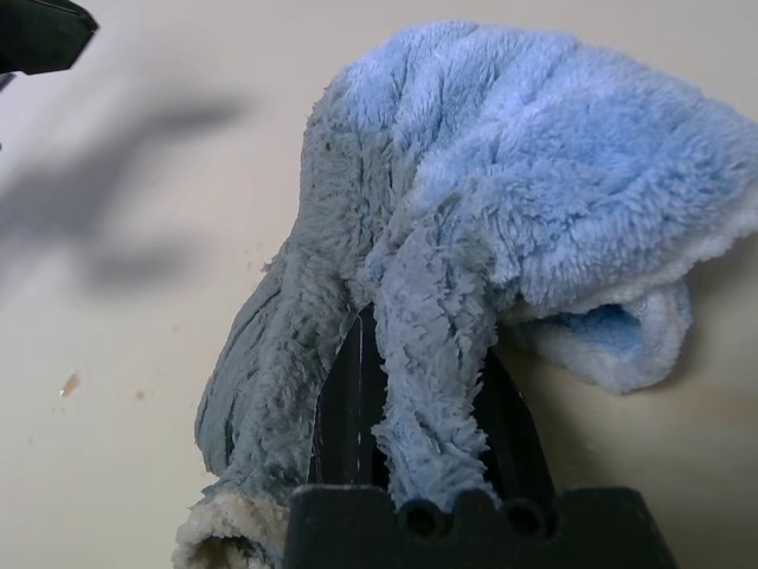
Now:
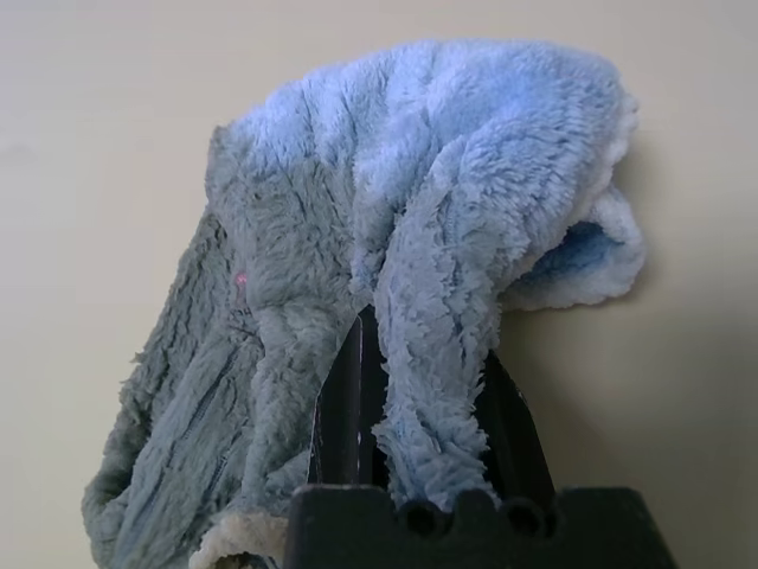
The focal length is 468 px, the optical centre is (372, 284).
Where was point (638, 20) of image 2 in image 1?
out of view
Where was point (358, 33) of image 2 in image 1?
out of view
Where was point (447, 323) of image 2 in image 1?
moved
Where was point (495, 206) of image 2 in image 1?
moved
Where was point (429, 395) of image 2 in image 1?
moved
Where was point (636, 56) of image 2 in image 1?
out of view
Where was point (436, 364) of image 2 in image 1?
moved
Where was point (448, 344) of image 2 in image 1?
moved
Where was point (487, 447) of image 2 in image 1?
on the gripper
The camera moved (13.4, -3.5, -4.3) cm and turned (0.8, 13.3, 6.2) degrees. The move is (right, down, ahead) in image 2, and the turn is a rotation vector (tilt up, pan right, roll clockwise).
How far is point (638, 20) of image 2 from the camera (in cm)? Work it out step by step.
In image 1: out of view, so can't triangulate
Depth ~ 14.7 cm
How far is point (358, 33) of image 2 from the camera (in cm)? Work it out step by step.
In image 1: out of view, so can't triangulate
Depth ~ 18.6 cm
